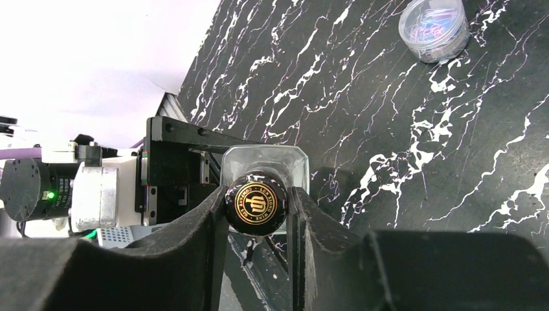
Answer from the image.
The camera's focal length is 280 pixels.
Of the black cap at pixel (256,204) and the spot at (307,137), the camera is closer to the black cap at pixel (256,204).
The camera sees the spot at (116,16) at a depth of 61.9 centimeters.
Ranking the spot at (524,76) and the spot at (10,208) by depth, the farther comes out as the spot at (524,76).
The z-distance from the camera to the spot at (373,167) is 35.7 centimeters.
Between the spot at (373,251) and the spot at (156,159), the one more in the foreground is the spot at (373,251).
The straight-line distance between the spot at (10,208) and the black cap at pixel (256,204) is 23.8 centimeters.
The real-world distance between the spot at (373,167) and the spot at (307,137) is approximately 11.8 centimeters.
